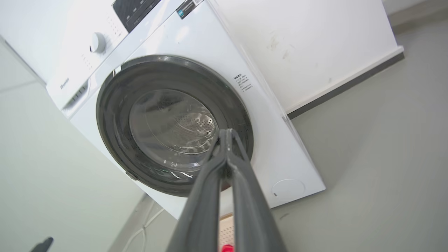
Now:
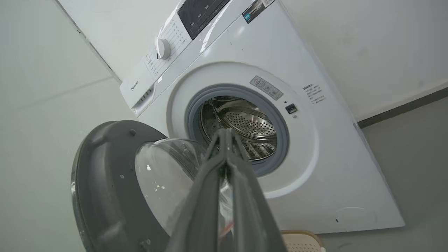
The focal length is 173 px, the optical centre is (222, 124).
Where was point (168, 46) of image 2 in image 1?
[103, 39]
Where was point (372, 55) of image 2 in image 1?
[293, 58]
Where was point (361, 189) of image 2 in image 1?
[289, 162]
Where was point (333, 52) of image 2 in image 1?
[263, 56]
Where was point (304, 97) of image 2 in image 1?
[235, 86]
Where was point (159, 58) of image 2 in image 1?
[92, 51]
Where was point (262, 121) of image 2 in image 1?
[209, 119]
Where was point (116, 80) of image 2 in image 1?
[41, 84]
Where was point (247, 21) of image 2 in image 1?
[181, 17]
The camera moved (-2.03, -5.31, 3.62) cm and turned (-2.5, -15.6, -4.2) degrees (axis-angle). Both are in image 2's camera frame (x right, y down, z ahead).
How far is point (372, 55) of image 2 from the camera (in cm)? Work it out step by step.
Same point in image 1: (293, 58)
Lens distortion: too large to triangulate
Depth by eye ≈ 75.6 cm
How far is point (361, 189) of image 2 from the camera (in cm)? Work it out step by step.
Same point in image 1: (289, 162)
Lens distortion: too large to triangulate
Depth by eye ≈ 44.7 cm
